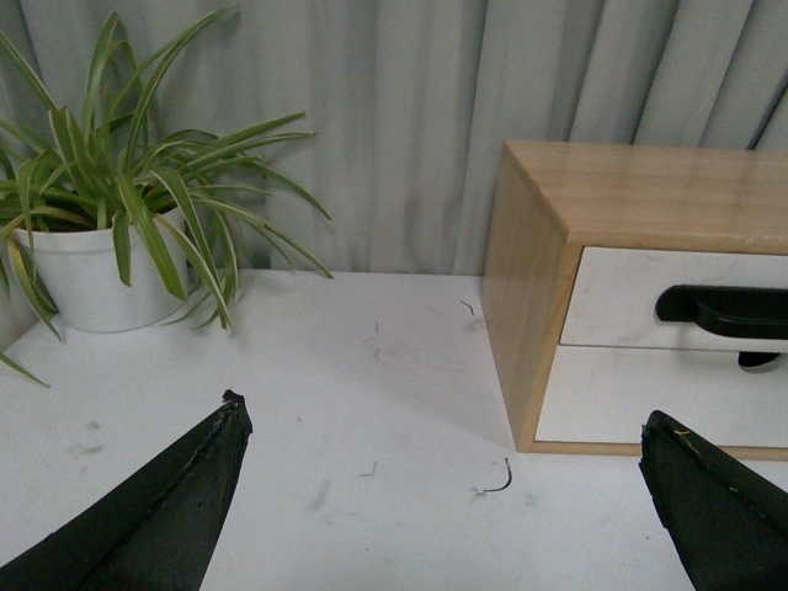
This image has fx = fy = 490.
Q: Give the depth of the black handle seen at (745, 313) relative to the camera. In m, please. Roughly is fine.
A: ~0.33m
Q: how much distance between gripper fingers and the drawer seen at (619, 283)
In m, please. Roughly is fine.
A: ~0.28m
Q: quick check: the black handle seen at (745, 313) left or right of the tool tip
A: right
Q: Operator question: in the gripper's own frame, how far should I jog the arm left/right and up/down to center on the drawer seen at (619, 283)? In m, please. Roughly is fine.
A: right 0.15m, down 0.09m
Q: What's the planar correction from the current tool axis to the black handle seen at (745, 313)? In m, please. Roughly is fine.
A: right 0.23m, down 0.10m
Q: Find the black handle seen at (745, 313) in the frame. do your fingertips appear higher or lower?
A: lower
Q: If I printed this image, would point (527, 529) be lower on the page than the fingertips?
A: yes
